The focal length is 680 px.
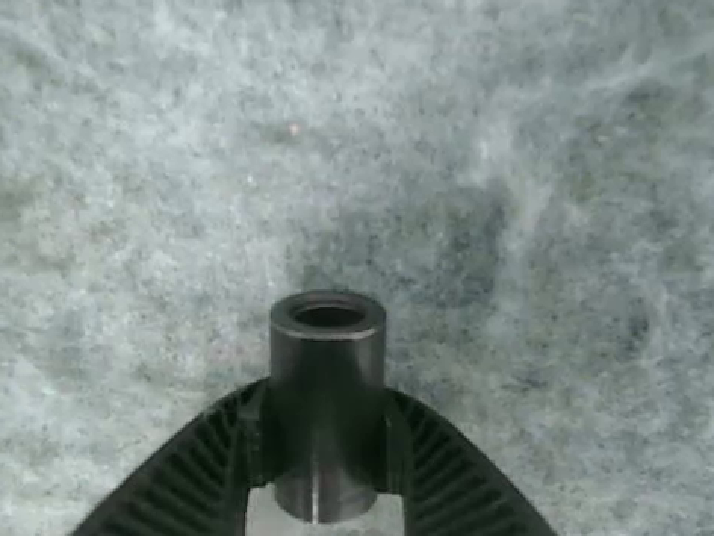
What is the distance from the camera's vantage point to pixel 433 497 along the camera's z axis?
9.6cm

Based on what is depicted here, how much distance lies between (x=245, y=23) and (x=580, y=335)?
0.085 metres

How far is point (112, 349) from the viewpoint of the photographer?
0.436ft

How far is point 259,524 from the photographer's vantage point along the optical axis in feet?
0.451

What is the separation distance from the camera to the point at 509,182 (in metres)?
0.127

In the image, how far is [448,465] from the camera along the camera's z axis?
10.3cm

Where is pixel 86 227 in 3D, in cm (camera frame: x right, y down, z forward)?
(-5.1, -0.7, 12.9)

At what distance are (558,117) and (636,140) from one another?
1.5 centimetres

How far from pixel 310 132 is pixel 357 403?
5.0cm

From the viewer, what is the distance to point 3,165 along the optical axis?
12.8 cm

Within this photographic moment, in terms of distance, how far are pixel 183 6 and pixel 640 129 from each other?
85mm

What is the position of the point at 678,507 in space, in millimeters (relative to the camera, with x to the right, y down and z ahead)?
(65, 49, 136)

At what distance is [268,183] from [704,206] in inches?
3.20

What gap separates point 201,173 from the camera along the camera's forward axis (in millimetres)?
128

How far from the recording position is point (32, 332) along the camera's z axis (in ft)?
0.434

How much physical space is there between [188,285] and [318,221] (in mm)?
28

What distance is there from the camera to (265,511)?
137mm

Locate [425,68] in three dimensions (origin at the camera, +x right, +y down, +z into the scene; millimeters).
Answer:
(12, -36, 124)
